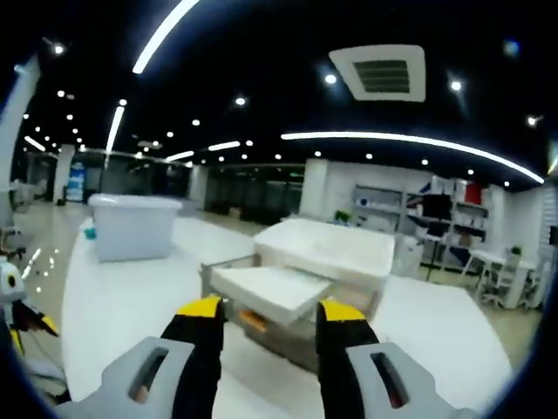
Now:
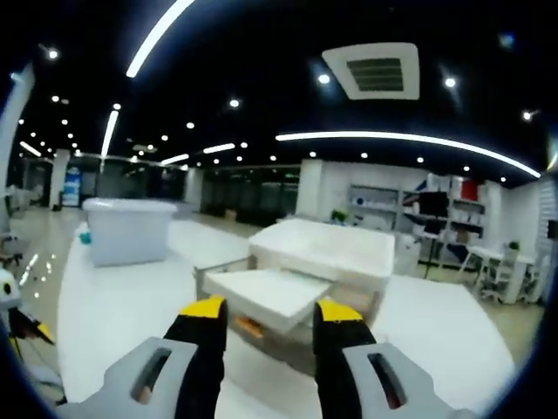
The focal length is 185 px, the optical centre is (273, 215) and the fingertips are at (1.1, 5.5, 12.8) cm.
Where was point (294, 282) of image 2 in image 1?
[297, 280]
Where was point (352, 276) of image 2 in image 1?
[353, 275]
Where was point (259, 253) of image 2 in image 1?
[263, 251]
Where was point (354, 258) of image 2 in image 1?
[355, 259]
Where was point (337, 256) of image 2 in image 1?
[340, 256]
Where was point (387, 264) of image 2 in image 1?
[387, 264]
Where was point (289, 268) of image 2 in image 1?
[293, 266]
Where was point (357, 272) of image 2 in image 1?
[359, 272]
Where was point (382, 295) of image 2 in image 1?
[380, 294]
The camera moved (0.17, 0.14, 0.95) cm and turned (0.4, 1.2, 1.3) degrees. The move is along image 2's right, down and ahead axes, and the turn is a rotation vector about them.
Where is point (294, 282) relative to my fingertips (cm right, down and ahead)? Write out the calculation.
In image 1: (297, 280)
Lens distortion: small
With the camera's turn undone = (297, 280) rotated by (-0.4, -1.2, -1.3) degrees = (295, 281)
Parallax in x = 295 − 294 = 1 px, too small to triangulate
Depth ≈ 19.0 cm
Right of the camera ≈ 2.2 cm
Down from the camera ≈ 7.2 cm
Offset = (right, down, depth) − fingertips = (2.2, 7.2, 19.0) − (1.1, 5.5, 12.8) = (1.1, 1.7, 6.2) cm
Would the fingertips close on that exact spot? no
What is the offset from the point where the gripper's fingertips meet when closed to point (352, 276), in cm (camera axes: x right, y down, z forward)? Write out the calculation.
In image 1: (353, 275)
Lens distortion: small
With the camera's turn undone = (353, 275) rotated by (-0.4, -1.2, -1.3) degrees = (350, 274)
Parallax in x = 350 − 352 = -2 px, too small to triangulate
Depth ≈ 20.9 cm
Right of the camera ≈ 9.9 cm
Down from the camera ≈ 7.6 cm
Offset = (right, down, depth) − fingertips = (9.9, 7.6, 20.9) − (1.1, 5.5, 12.8) = (8.8, 2.1, 8.1) cm
Would the fingertips close on that exact spot? no
